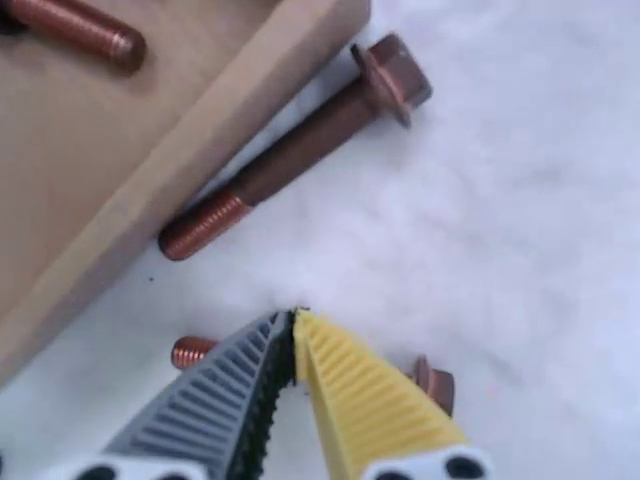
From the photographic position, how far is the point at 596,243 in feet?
0.397

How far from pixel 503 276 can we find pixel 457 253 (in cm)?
1.5

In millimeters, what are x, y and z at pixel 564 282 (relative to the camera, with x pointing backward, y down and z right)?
(-126, 11, 68)

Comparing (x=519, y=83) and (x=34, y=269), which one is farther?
(x=34, y=269)

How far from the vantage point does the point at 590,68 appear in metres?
0.108

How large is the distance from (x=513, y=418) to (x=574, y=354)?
0.090ft

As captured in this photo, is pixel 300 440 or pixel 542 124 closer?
pixel 542 124

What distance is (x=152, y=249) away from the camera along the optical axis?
0.136 metres

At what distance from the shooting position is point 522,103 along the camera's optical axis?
113mm

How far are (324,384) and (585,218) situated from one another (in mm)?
81

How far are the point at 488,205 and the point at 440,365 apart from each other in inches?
1.99

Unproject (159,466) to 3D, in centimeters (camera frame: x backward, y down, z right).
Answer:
(-7.4, 3.7, -2.6)

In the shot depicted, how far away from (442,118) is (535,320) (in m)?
0.064

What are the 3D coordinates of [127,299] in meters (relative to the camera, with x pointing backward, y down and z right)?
(-0.142, 0.018, -0.060)

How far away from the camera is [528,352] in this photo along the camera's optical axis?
0.437 feet

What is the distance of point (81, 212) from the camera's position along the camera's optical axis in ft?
0.443

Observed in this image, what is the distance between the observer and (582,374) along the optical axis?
134 millimetres

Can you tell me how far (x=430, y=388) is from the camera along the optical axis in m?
0.130

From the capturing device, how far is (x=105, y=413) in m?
0.155

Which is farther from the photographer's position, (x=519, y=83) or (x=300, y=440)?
(x=300, y=440)
